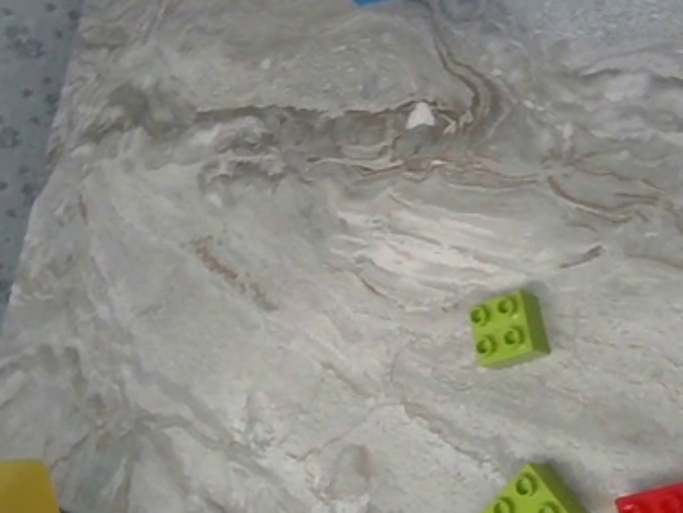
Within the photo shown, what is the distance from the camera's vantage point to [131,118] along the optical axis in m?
0.70

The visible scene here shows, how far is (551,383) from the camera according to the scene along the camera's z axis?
0.35 m

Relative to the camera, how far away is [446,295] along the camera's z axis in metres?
0.41

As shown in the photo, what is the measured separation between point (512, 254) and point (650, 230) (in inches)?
2.95

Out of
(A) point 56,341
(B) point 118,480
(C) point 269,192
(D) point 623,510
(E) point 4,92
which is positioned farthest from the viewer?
(E) point 4,92

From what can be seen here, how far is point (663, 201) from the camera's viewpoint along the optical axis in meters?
0.33

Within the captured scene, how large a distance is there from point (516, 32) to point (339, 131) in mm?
142

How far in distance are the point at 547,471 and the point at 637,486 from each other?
0.132 ft

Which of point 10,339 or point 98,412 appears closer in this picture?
point 98,412

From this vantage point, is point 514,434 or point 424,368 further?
point 424,368

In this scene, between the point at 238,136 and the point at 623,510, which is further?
the point at 238,136

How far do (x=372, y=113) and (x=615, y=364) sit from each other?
0.771 feet

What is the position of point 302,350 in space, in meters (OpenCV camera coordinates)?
(-0.024, 0.060, 0.474)

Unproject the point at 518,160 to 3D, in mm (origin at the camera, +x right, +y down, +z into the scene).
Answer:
(99, -54, 394)

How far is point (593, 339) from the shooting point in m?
0.34

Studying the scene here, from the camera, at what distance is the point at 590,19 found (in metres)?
0.38

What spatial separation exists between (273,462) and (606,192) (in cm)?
26.7

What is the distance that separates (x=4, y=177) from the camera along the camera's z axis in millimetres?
837

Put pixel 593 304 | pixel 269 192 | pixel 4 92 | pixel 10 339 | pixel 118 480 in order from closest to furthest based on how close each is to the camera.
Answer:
pixel 593 304 < pixel 269 192 < pixel 118 480 < pixel 10 339 < pixel 4 92

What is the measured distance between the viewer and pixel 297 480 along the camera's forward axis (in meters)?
0.45

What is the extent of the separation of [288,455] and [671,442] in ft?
0.78

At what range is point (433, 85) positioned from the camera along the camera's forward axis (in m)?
0.45

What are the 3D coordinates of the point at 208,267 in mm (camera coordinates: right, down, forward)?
(-101, 8, 562)
